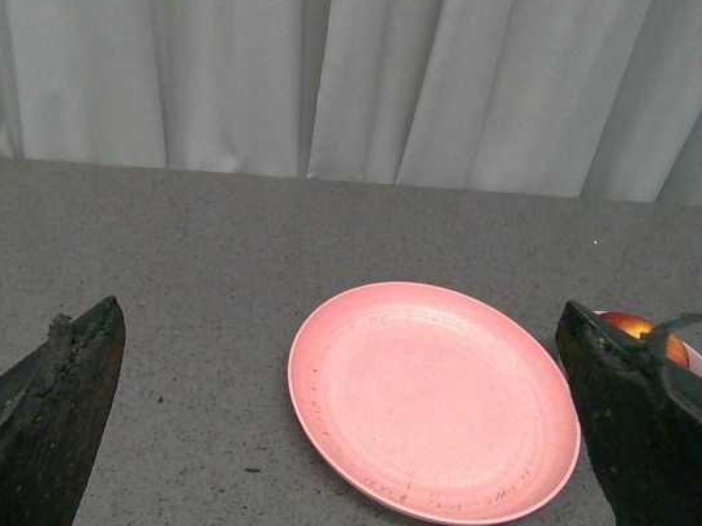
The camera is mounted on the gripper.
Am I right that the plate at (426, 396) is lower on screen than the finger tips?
Yes.
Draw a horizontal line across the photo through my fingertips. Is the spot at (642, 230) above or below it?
In the photo, the spot at (642, 230) is above the fingertips.
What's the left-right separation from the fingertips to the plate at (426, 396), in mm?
Close to 104 millimetres to the right.
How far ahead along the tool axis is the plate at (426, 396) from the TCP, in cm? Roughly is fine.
It's 22 centimetres.
